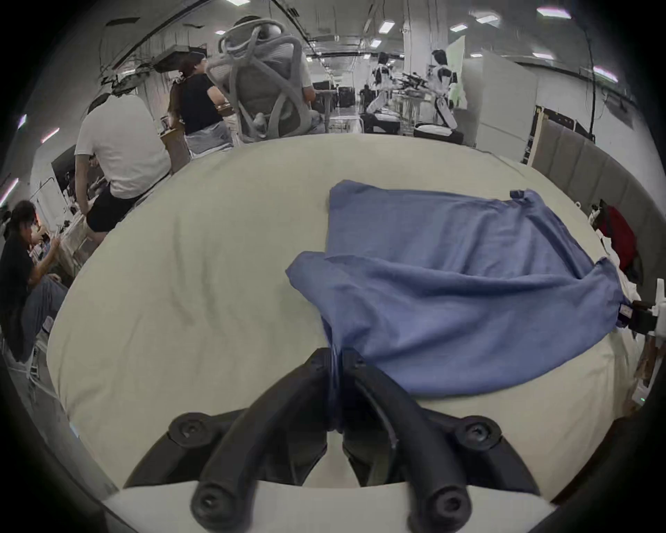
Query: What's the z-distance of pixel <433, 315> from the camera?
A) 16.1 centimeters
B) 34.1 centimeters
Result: A)
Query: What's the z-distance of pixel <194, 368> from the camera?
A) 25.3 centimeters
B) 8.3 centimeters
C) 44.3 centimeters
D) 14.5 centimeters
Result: D)
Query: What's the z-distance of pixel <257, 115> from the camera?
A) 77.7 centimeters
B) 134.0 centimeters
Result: A)
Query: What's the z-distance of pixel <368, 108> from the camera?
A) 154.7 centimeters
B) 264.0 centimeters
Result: B)
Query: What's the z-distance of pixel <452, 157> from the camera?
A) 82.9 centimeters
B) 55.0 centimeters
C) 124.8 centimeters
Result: B)
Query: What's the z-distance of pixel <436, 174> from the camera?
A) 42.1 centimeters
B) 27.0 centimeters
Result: A)
